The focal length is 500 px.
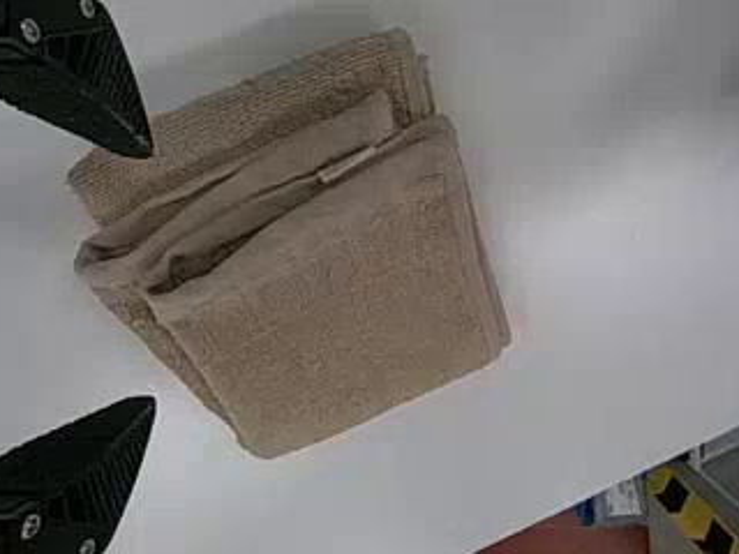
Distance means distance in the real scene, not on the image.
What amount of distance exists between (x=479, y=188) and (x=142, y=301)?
0.198 meters

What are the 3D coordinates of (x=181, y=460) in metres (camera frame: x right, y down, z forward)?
(-0.131, 0.127, 0.342)

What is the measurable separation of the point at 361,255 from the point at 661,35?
0.212m

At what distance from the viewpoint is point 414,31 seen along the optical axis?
0.250 metres

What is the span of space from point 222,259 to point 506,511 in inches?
15.10

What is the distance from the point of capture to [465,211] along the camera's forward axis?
262 millimetres

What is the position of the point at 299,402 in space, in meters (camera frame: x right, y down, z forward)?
(-0.041, 0.073, 0.289)

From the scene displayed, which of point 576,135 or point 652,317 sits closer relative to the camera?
point 576,135

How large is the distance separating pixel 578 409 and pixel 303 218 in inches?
12.51

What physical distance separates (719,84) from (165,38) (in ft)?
1.049

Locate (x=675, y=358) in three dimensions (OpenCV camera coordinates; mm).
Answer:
(256, 69, 428)

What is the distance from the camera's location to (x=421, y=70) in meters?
0.233

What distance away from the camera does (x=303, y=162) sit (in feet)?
0.743

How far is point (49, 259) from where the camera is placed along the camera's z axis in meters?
0.255

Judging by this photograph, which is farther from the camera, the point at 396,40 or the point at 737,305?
the point at 737,305

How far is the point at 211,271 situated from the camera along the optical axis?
0.757 ft

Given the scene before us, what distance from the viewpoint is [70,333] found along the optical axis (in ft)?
0.909

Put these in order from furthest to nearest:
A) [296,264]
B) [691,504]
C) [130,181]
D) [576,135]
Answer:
[691,504] > [576,135] > [296,264] > [130,181]

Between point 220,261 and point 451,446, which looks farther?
point 451,446

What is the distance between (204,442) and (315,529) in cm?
13.9

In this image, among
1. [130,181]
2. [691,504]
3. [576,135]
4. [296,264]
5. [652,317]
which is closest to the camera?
[130,181]

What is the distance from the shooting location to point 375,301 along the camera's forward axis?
0.278 meters

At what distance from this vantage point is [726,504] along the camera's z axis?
184.2 centimetres
